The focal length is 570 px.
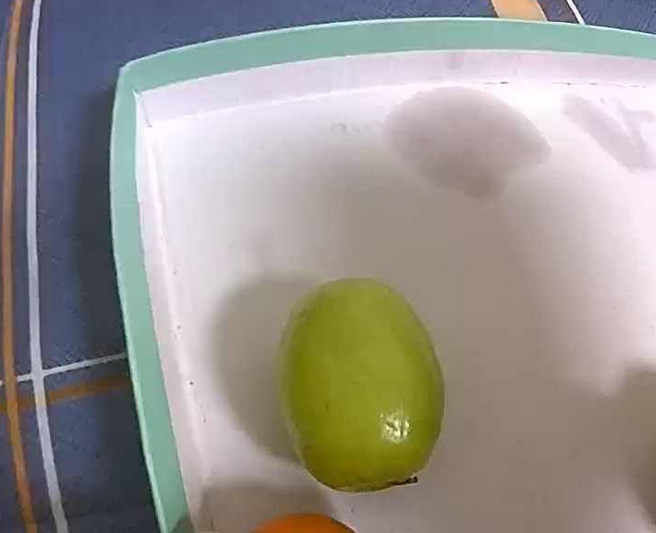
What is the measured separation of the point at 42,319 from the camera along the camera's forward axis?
0.158 metres

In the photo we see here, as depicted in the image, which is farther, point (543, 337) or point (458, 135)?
point (458, 135)

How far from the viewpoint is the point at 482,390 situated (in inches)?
6.16

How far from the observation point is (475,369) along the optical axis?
0.159 meters

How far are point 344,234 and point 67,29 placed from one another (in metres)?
0.153

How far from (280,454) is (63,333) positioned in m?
0.075

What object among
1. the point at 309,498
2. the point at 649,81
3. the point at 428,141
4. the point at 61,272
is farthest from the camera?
the point at 649,81

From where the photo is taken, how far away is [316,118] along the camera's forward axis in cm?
19.4

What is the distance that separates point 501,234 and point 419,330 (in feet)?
0.218

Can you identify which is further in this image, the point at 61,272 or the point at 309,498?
the point at 61,272

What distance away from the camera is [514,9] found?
9.08 inches

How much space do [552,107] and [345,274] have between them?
11.7 cm

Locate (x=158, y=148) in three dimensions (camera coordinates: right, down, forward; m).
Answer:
(-0.056, -0.042, 0.183)

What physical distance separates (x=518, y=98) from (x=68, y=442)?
0.200 meters

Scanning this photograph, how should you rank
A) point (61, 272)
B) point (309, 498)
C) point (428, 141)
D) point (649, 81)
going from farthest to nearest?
point (649, 81) → point (428, 141) → point (61, 272) → point (309, 498)

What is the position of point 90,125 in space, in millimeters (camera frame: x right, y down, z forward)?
(-83, -55, 189)

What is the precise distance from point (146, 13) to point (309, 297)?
0.519 feet

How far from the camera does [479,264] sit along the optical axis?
175mm

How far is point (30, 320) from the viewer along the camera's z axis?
0.517 feet

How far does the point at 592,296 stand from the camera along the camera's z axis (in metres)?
0.174

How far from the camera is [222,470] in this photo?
0.140 m

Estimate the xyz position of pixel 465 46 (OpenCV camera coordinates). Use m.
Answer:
(0.051, -0.084, 0.197)

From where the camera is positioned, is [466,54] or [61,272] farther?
[466,54]
